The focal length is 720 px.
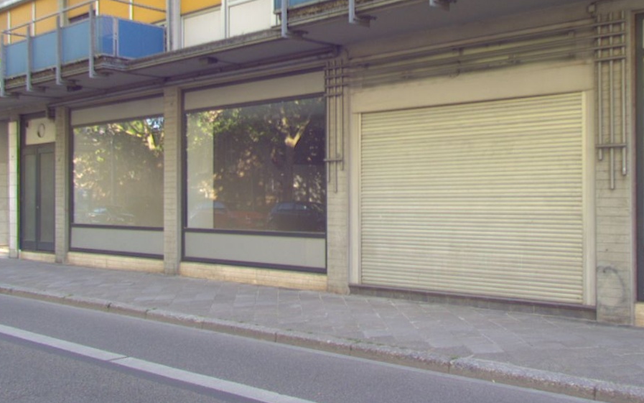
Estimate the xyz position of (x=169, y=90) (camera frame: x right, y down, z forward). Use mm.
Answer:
(-2818, -1990, 13166)

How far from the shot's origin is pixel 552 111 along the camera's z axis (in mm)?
8524

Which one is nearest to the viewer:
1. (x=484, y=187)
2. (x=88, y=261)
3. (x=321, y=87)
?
(x=484, y=187)

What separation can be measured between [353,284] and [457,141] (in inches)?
102

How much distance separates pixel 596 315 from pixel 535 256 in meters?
0.97

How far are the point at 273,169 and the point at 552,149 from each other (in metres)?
12.8

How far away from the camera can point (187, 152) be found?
43.0 feet

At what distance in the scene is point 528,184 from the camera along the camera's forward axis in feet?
28.6

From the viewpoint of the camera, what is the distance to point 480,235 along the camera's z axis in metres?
9.13

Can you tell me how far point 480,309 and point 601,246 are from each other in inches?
67.2

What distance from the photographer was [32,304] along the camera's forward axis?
11.3m

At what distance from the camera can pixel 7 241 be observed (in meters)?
18.8

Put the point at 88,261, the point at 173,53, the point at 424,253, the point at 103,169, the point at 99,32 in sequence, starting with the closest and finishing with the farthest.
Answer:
1. the point at 424,253
2. the point at 99,32
3. the point at 173,53
4. the point at 88,261
5. the point at 103,169

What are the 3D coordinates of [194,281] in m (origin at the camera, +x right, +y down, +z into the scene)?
(-2.24, 1.36, 12.53)

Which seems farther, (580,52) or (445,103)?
(445,103)

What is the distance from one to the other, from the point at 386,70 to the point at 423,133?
3.51 feet

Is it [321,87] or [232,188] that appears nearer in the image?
[321,87]

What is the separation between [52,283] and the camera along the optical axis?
42.2 feet

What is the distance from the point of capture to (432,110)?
957 cm

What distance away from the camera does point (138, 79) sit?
1307 centimetres

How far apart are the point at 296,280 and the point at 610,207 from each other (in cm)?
493

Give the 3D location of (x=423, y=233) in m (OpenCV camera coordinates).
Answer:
(1.38, 0.41, 9.70)

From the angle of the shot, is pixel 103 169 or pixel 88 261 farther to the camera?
pixel 103 169
